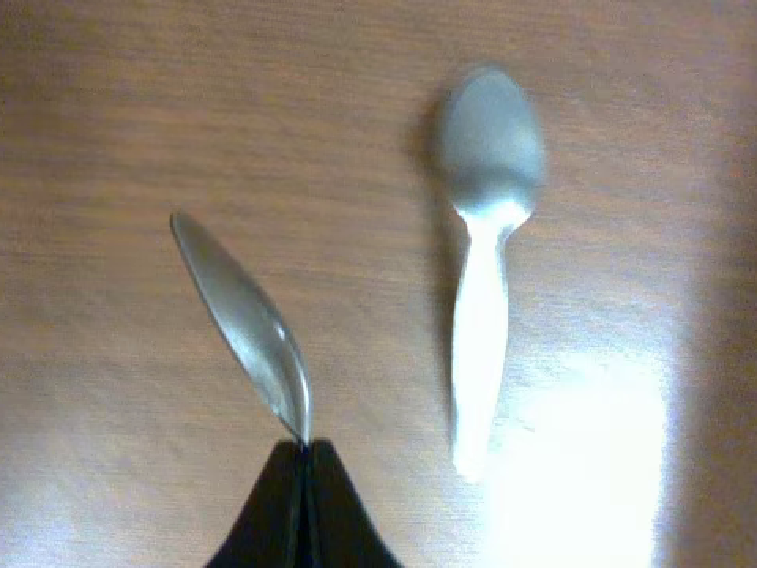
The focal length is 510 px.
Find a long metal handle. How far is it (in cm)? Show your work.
Pixel: (481, 300)
Edge pixels: (453, 349), (504, 351)
Size in pixels = √((504 - 453)² + (351 - 349)²) = 51 px
True size ≈ 1.7 cm
Distance = focal length × true size / size in pixels = 510 × 1.7 / 51 = 17.0 cm
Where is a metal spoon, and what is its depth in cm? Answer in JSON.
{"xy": [491, 139], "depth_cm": 14.0}
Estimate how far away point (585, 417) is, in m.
0.18
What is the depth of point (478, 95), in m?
0.14
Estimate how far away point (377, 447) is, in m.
0.18
